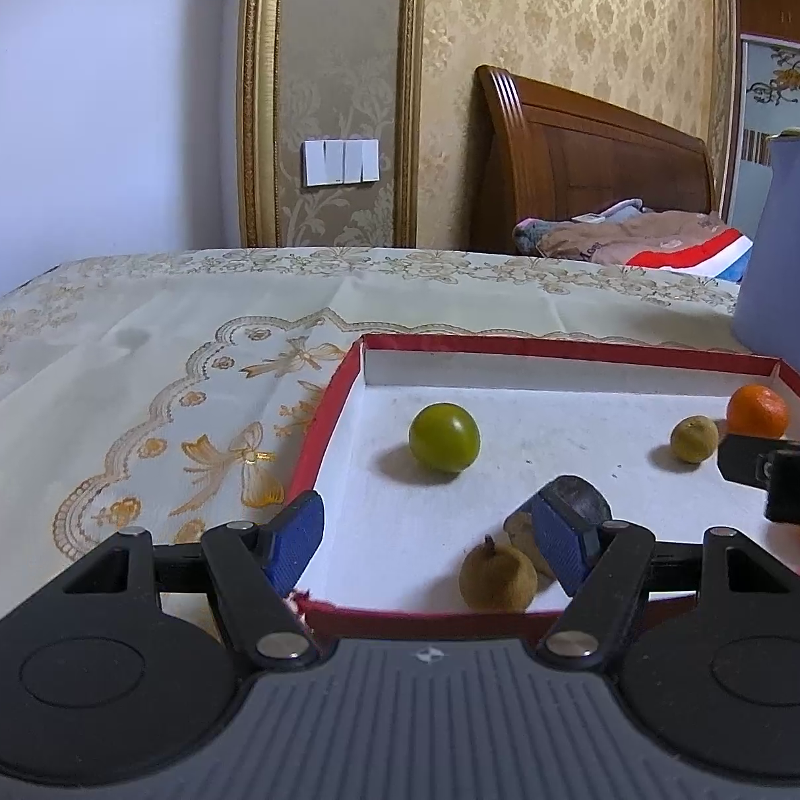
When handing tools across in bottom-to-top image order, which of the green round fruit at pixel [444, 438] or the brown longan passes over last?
The green round fruit
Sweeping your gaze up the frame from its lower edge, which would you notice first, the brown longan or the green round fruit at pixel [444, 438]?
The brown longan
